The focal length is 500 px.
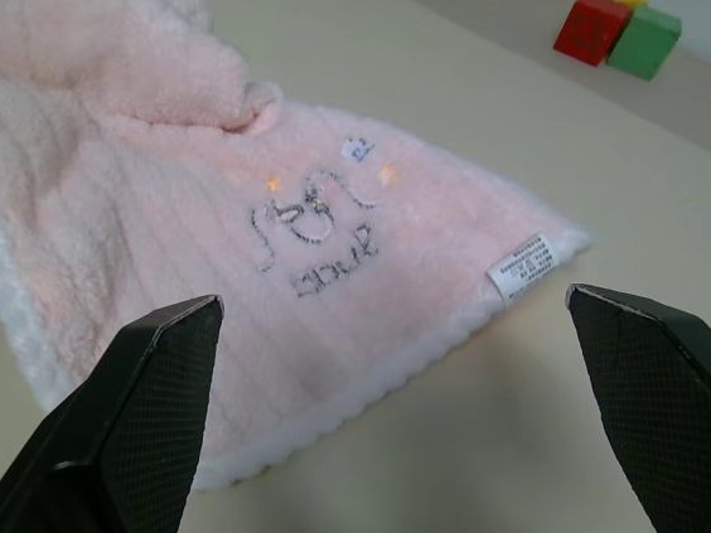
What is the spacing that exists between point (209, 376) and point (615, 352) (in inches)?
2.92

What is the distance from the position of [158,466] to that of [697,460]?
0.073 m

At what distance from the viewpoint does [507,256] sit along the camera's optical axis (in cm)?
19.2

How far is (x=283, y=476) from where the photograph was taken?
13.3cm

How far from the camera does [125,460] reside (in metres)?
0.061

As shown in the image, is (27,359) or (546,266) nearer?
(27,359)

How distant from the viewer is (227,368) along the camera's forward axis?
0.151 meters

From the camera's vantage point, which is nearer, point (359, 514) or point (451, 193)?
point (359, 514)

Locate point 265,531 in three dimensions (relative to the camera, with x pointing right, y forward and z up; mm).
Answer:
(-22, 121, -66)

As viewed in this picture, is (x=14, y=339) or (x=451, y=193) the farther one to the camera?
(x=451, y=193)

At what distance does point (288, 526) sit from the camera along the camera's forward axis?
124 mm

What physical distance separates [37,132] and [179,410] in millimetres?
152

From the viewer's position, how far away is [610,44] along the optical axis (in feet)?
1.311

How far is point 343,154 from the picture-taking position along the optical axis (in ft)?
0.708

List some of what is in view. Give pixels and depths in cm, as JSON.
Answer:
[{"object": "white sewn-in tag", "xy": [523, 263], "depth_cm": 19.0}, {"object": "towel", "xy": [204, 228], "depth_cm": 18.6}]

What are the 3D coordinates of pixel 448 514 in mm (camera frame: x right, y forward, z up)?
(25, 132, -67)

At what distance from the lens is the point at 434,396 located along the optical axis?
15.7cm

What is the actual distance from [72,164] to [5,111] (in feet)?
0.089
